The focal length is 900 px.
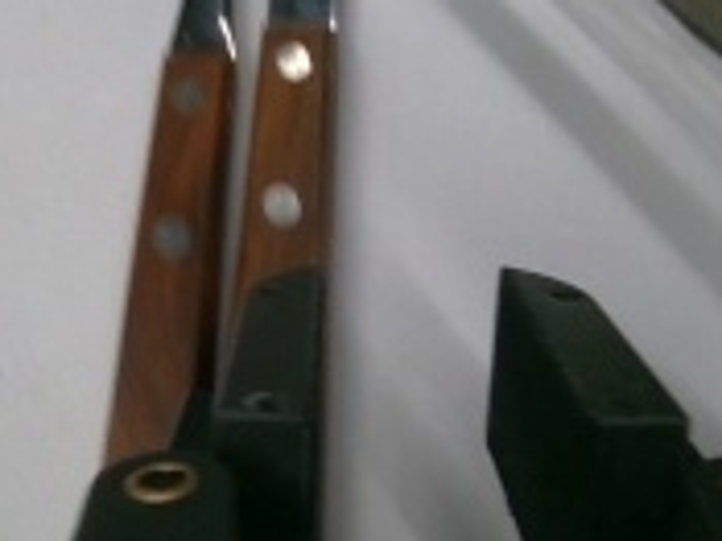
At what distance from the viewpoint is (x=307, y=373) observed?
79mm

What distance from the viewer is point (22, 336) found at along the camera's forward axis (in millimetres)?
147

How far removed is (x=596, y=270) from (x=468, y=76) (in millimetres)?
42

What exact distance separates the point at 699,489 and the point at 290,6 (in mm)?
120

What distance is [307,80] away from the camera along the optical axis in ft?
0.494

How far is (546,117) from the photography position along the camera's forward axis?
0.155m

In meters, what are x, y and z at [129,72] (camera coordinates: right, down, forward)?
(-0.043, -0.037, 0.166)

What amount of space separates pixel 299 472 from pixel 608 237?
8.8cm

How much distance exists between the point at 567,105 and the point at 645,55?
0.017 meters

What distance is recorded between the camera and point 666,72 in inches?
6.16

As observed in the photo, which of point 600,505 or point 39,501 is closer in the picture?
point 600,505

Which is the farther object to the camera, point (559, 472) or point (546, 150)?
point (546, 150)

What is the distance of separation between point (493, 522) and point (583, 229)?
49 millimetres

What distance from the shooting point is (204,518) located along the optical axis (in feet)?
0.216

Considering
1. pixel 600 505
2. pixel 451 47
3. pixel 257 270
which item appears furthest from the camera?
pixel 451 47

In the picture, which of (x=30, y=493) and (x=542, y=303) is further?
(x=30, y=493)

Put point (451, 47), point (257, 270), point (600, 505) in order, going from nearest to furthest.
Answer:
1. point (600, 505)
2. point (257, 270)
3. point (451, 47)

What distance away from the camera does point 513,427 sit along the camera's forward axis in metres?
0.091

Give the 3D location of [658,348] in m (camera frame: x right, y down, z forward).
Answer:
(0.045, 0.012, 0.138)

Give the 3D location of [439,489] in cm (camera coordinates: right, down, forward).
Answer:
(1.1, 3.2, 13.2)

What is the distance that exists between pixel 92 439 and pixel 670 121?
4.26 inches

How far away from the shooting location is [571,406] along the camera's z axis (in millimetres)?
75

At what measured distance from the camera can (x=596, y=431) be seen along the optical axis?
7.1 centimetres
